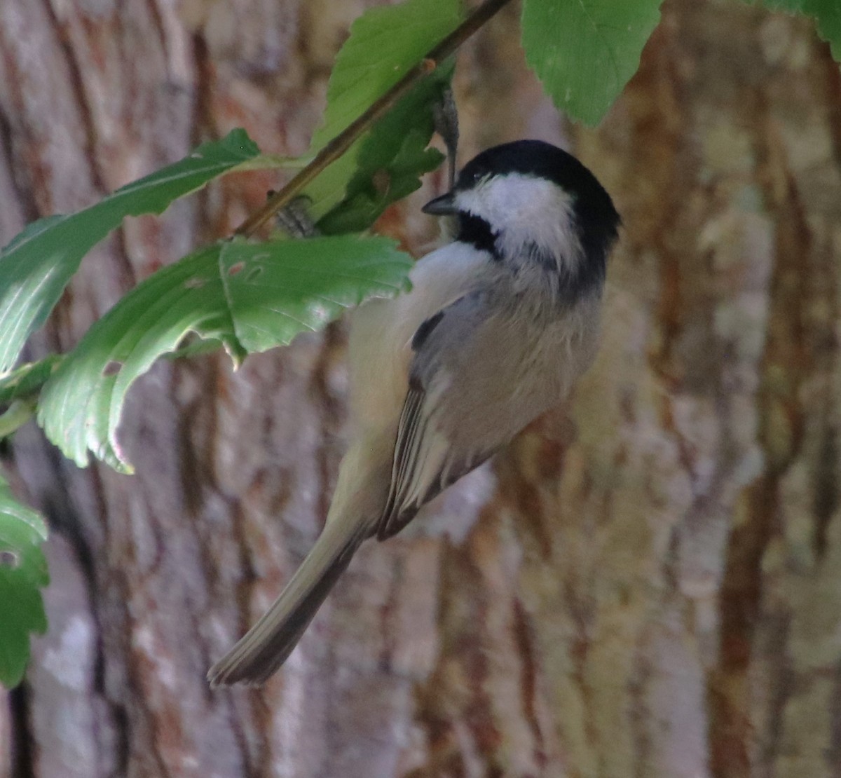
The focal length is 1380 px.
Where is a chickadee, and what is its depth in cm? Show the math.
Position in the image: (455, 363)
Edge pixels: (249, 683), (582, 165)
Size in pixels = √((582 − 249)² + (683 − 165)²) = 616 px
True size ≈ 12.6 cm
Depth = focal length × true size ÷ size in pixels = 1380 × 12.6 ÷ 616 = 28.2 cm
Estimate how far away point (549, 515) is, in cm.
33.0
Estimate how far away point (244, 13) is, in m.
0.31
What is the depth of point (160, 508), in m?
0.35
